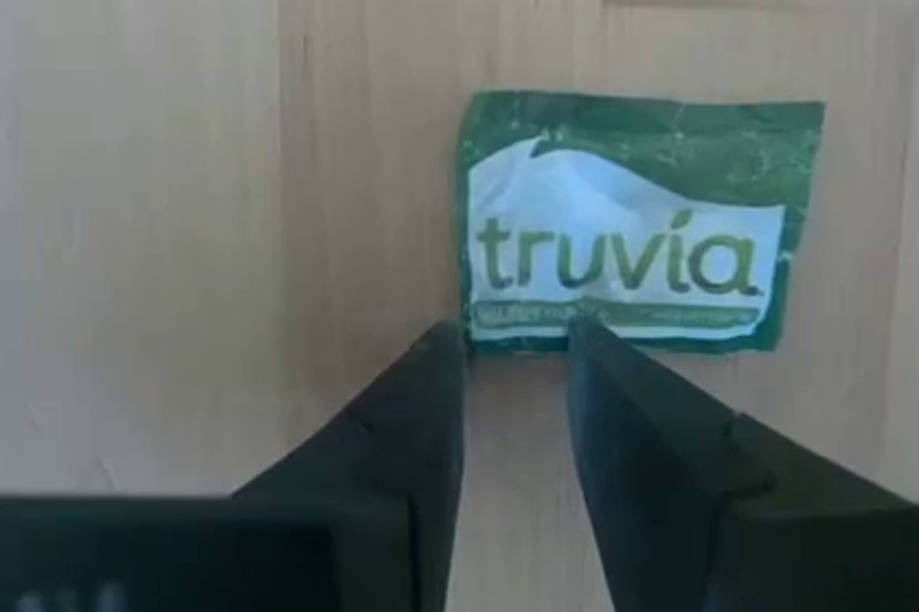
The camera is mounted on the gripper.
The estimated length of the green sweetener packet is five centimetres.
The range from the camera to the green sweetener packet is ten centimetres.
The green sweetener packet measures three centimetres across.
